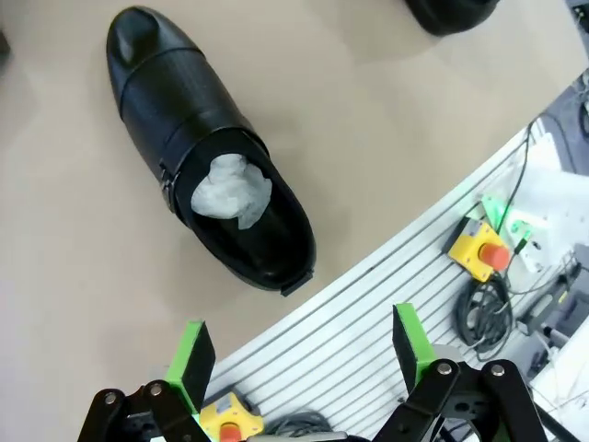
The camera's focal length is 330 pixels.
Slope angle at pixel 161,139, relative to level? Roughly 43°
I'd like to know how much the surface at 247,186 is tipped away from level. Roughly 17°
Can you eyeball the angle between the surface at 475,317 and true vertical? Roughly 83°
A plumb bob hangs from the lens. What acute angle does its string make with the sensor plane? Roughly 74°
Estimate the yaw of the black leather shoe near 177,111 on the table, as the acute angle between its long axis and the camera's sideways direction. Roughly 59°
